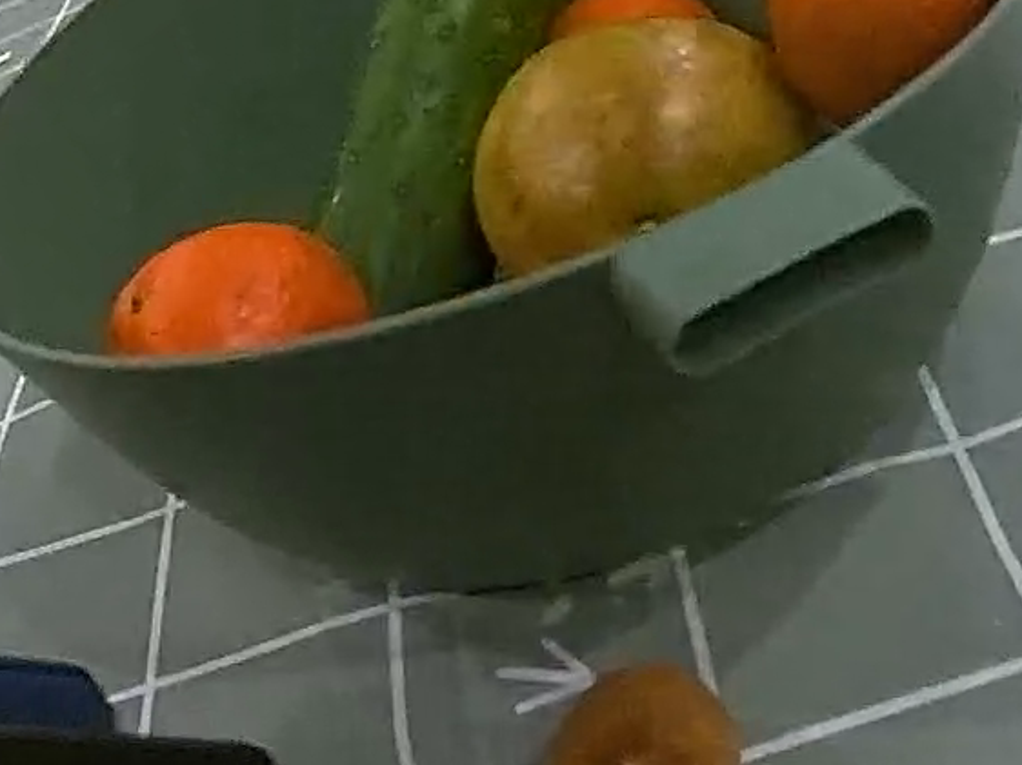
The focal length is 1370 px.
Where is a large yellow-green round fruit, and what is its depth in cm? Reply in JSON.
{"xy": [637, 144], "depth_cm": 20.7}
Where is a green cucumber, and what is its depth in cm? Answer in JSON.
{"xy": [446, 62], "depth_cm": 24.4}
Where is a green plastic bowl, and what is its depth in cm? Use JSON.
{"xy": [546, 444], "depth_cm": 17.1}
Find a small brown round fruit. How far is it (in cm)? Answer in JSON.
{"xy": [641, 756], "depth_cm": 17.8}
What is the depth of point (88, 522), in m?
0.266
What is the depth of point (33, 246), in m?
0.221
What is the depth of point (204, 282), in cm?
19.6
